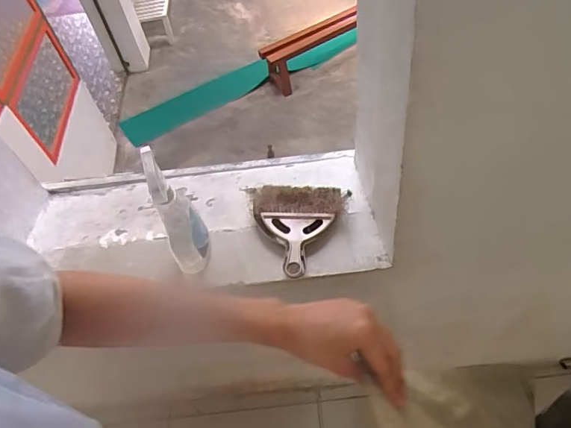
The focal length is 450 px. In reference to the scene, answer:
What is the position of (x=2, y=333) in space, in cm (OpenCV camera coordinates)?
(-17.1, 7.2, 27.8)

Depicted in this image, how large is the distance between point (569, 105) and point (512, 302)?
1.419 feet

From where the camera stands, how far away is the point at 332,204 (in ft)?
2.617

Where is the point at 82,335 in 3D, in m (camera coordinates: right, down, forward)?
(-0.169, 0.102, 0.382)

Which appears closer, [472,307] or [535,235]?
[535,235]

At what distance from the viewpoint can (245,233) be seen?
2.711 ft

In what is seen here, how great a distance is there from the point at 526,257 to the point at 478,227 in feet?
0.376

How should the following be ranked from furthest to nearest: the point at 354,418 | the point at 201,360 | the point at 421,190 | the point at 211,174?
the point at 354,418 → the point at 201,360 → the point at 211,174 → the point at 421,190

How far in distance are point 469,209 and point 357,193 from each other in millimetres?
212

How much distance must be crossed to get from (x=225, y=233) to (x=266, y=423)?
65.9cm

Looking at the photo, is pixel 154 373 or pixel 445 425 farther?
pixel 154 373

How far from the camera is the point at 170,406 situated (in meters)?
1.235

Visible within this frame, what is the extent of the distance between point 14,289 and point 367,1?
61.5 cm

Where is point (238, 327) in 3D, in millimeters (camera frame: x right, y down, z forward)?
(-41, 101, 398)

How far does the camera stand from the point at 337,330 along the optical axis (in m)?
0.387

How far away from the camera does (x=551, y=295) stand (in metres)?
0.888

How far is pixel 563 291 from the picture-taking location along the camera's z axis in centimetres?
87.9

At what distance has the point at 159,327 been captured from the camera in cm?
39.1

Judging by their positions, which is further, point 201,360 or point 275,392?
point 275,392

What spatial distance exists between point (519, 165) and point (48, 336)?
66.2 centimetres

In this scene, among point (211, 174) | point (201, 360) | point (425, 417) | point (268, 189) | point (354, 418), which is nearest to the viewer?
point (425, 417)

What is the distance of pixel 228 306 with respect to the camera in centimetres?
39.7

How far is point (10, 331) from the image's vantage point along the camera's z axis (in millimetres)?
281
